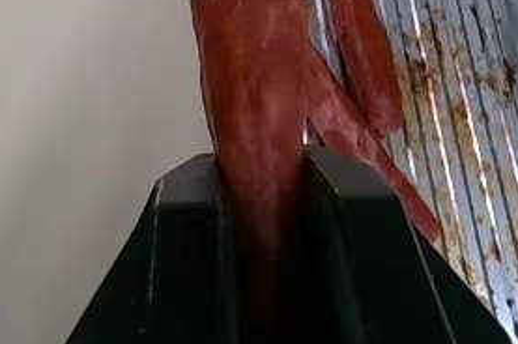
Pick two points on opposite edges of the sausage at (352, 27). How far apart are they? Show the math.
True size ≈ 1.7 cm
Edges: (335, 32), (380, 20)
Size in the image = √((380 − 335)² + (32 − 20)²) = 47 px
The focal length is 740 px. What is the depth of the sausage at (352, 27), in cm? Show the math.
Depth = focal length × true size / size in the image = 740 × 1.7 / 47 = 26.8 cm
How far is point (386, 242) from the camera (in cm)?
7.0
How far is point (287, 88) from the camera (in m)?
0.091
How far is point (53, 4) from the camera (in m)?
0.306
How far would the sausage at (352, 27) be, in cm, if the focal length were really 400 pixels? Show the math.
Depth = focal length × true size / size in the image = 400 × 1.7 / 47 = 14.5 cm
